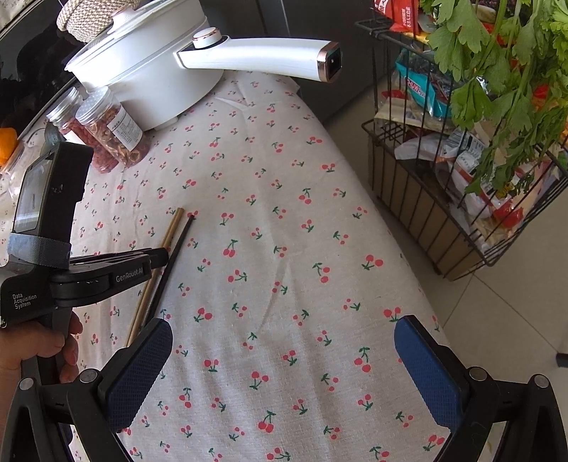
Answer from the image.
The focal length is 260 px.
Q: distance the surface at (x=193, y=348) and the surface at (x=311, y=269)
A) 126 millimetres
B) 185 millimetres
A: A)
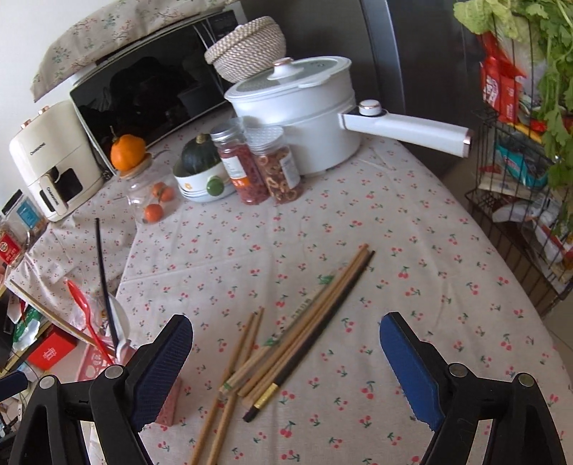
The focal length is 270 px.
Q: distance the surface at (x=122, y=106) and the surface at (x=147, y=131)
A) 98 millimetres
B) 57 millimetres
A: A)
